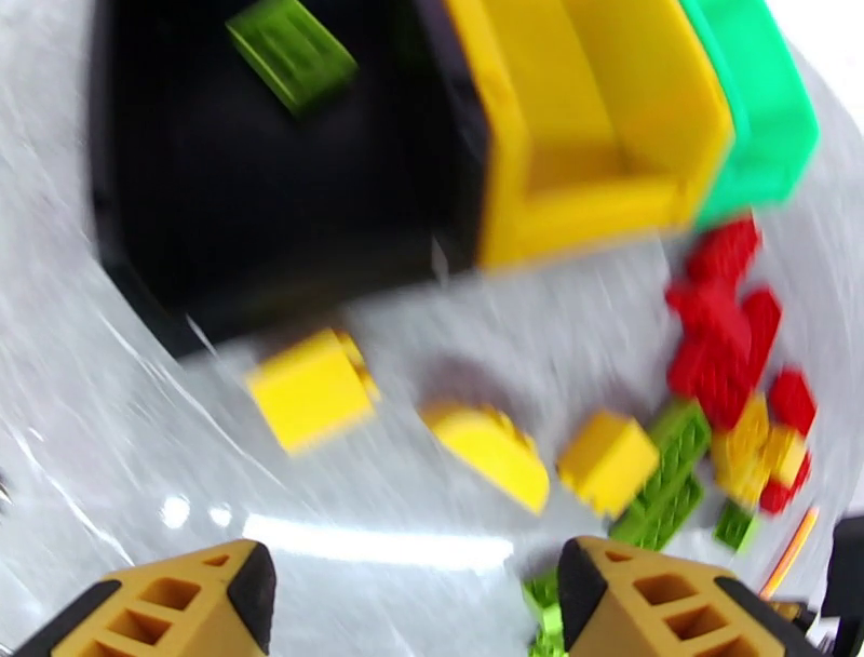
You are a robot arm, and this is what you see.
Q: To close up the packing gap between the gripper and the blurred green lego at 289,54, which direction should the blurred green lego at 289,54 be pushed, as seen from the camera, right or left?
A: right
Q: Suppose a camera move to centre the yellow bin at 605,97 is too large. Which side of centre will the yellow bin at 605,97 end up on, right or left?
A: left
